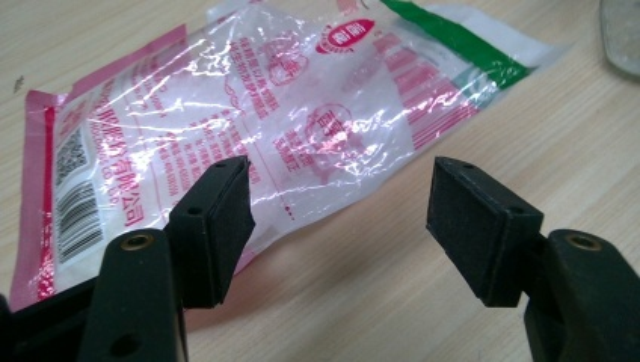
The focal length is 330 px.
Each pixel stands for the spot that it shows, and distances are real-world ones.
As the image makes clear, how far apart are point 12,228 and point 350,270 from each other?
17.2cm

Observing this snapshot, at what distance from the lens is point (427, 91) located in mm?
122

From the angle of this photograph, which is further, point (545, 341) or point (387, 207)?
point (387, 207)

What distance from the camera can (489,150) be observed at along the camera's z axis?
0.153 meters

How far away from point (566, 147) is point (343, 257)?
114 mm

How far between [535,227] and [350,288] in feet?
0.256

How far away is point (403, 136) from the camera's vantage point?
4.68 inches

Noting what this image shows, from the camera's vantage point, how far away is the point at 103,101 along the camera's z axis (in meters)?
0.149

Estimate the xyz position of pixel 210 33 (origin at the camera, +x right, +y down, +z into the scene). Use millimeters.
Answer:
(-50, -67, 148)

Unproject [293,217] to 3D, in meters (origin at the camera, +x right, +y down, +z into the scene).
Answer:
(-0.010, 0.014, 0.125)

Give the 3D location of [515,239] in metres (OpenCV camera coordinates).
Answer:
(0.042, 0.013, 0.071)

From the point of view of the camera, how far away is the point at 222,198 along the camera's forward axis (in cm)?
7.7

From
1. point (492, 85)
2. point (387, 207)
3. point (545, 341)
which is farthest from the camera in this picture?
point (387, 207)

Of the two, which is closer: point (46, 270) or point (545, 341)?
point (545, 341)

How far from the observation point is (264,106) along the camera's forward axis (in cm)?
14.3

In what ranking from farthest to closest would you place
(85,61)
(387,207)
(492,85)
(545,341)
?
(85,61), (387,207), (492,85), (545,341)

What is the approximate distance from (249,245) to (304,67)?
81 millimetres

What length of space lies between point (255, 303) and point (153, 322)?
8.9 centimetres

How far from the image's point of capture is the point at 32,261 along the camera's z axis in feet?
0.430

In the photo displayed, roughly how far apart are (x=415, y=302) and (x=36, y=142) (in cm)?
19.8

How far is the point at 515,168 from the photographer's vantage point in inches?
5.79

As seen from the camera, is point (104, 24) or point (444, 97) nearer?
point (444, 97)

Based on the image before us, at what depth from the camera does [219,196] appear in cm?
7.6
